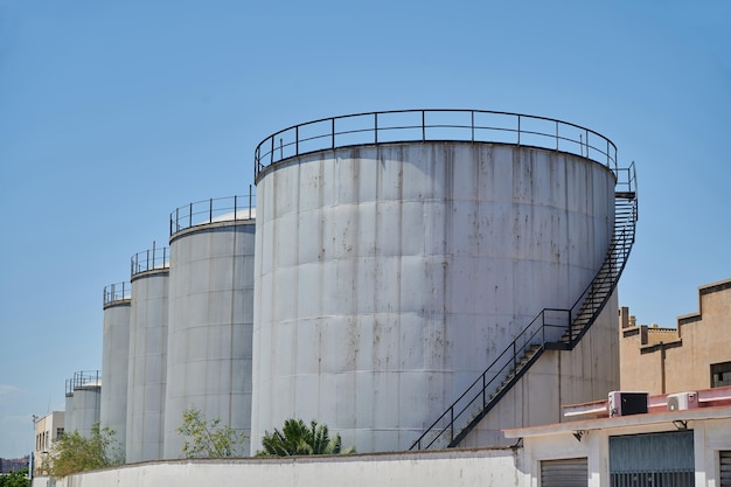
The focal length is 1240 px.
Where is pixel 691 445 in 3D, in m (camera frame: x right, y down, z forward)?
(5.68, 3.51, 21.64)

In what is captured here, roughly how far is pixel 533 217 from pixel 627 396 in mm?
14375

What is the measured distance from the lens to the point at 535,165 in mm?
38000

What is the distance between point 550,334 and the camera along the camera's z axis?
37.5 meters

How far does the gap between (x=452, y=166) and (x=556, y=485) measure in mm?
13768

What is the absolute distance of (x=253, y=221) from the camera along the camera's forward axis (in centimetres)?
5184

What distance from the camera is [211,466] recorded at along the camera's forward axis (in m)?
36.6

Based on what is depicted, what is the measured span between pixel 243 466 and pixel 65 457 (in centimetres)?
3223

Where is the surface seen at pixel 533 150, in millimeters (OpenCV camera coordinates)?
(5131, -2861, 38094)

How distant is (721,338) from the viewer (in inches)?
1890

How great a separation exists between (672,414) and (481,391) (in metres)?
15.1

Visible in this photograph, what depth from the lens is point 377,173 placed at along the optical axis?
37594 mm

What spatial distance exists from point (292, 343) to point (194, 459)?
459 cm

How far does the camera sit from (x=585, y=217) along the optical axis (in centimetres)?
3916

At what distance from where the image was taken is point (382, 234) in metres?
37.2

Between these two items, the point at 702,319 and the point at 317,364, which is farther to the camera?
the point at 702,319

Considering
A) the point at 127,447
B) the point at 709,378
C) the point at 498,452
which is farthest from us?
the point at 127,447

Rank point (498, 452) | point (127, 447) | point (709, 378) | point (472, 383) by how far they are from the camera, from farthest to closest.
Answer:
point (127, 447) → point (709, 378) → point (472, 383) → point (498, 452)

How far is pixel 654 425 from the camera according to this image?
73.9ft

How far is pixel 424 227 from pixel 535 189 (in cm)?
373

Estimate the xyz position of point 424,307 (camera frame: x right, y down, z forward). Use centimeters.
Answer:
(173, 189, 3653)

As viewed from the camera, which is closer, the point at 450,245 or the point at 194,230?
the point at 450,245

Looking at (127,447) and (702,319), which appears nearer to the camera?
(702,319)
